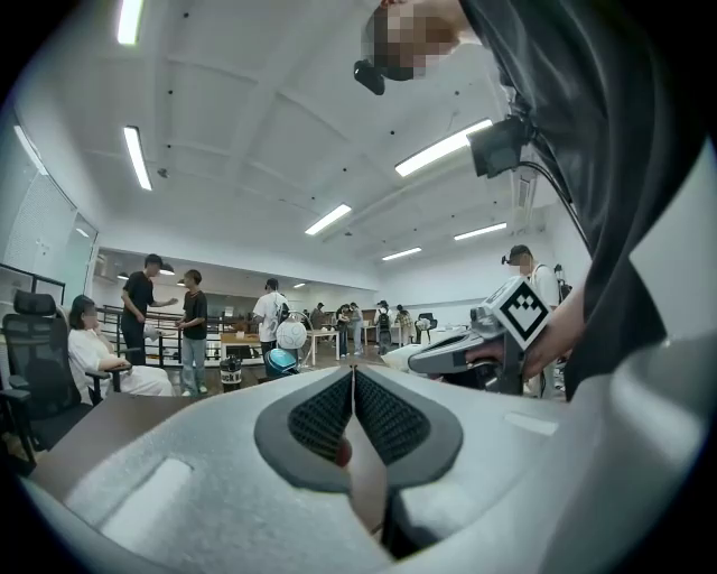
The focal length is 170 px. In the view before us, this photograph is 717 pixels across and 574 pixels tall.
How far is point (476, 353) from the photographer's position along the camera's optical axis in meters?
0.164

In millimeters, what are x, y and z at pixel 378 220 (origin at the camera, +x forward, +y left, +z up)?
(4098, -541, 1662)

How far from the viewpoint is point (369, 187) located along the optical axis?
315.0cm

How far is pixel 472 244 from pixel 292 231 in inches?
207.74

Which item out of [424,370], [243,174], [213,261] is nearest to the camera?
[424,370]

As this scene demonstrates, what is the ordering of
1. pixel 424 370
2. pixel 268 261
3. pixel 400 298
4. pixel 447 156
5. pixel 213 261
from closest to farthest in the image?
pixel 424 370 < pixel 447 156 < pixel 213 261 < pixel 268 261 < pixel 400 298

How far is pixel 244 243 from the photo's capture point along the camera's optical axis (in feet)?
11.472

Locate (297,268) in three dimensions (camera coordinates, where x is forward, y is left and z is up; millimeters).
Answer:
(4328, 1568, 461)

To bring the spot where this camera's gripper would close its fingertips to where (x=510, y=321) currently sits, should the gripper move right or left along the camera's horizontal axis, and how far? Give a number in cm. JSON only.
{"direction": "right", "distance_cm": 15.8}

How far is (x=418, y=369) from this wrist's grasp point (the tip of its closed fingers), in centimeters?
12.2

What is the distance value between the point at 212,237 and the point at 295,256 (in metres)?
2.072

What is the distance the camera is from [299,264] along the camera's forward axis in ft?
14.451

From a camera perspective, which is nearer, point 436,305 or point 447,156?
point 447,156

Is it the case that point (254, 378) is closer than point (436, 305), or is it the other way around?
point (254, 378)

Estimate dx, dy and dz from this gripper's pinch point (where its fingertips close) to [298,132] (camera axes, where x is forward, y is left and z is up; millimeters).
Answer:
(1851, 883, 2366)

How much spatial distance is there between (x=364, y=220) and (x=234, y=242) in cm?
316.3

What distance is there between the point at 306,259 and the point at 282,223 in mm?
1164

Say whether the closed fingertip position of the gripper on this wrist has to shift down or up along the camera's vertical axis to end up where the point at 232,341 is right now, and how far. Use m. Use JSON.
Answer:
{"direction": "down", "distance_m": 0.846}

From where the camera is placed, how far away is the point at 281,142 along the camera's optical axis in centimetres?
209.2

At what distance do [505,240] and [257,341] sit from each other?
652.0 cm

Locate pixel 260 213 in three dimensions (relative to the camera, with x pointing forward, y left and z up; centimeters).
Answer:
(368.6, 238.4, 179.7)

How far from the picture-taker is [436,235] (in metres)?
4.640

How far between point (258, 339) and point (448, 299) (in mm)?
5052

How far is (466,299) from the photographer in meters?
4.495

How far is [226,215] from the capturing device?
3.229 m

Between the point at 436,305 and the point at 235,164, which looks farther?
the point at 436,305

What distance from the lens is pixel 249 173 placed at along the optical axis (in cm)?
254.8
